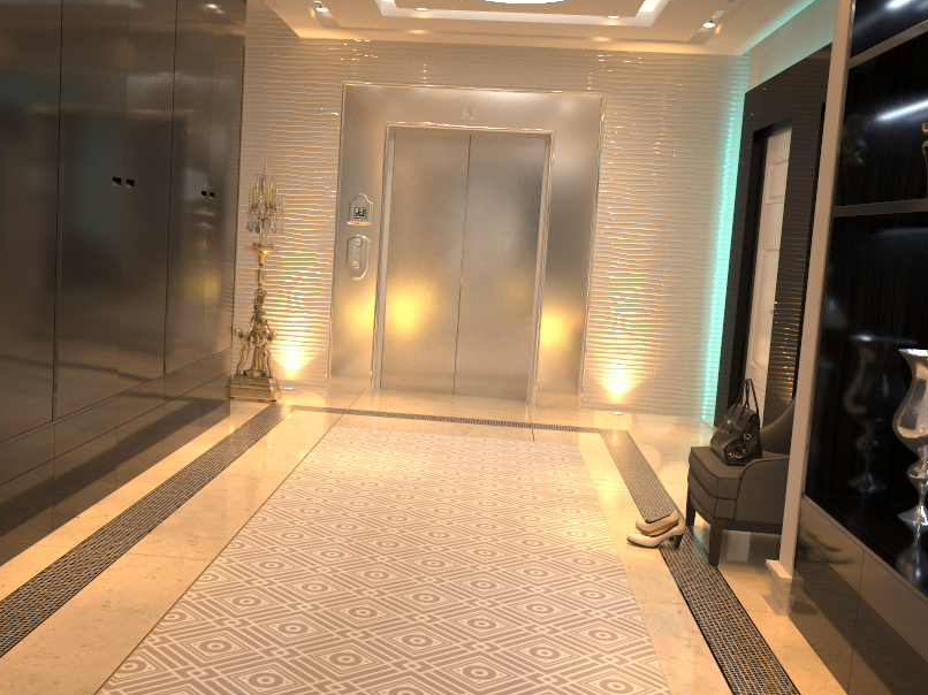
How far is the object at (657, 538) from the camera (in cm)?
424.8
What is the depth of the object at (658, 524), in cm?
443.2
